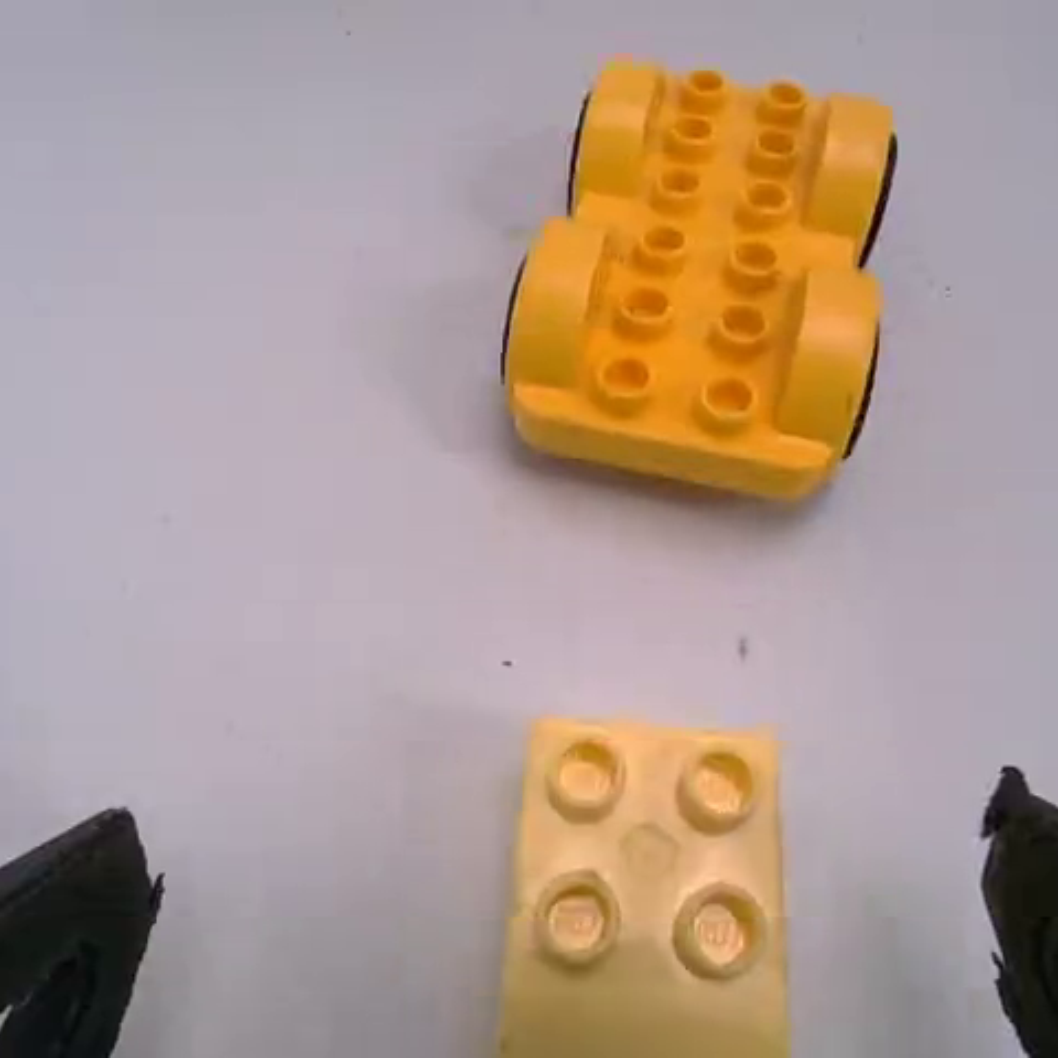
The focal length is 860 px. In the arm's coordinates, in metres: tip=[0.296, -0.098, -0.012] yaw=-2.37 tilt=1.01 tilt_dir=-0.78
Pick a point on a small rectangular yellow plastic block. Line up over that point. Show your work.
Small rectangular yellow plastic block: at (644, 946)
Where the gripper would land: (570, 860)
Error right in the picture: about 0.008 m
Error up in the picture: about -0.009 m
Picture right, in the arm's axes = (cos(yaw), sin(yaw)) = (cos(-2.37), sin(-2.37)) = (-0.717, -0.697)
Picture up, in the arm's axes = (-sin(yaw), cos(yaw)) = (0.697, -0.717)
Move = error right * picture right + error up * picture up = 0.008 * (-0.717, -0.697) + (-0.009) * (0.697, -0.717) = (-0.012, 0.001) m
Goal = tip + move = (0.296, -0.098) + (-0.012, 0.001) = (0.284, -0.097) m
Length of the move = sqrt((-0.012)^2 + 0.001^2) = 0.012 m
Lined up already (within 0.02 m)? 0.012 < 0.02, so yes
